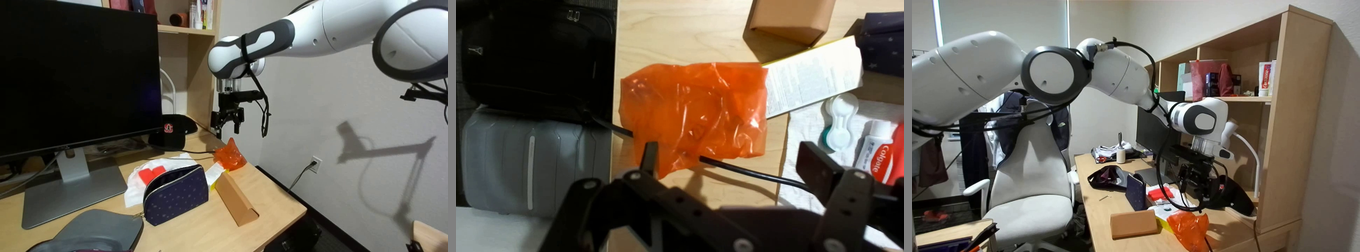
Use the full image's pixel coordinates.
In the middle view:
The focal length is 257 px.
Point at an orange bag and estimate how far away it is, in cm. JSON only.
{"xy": [697, 115], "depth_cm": 23.2}
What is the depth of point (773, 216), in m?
0.093
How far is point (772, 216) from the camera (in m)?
0.093
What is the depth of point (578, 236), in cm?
8.0
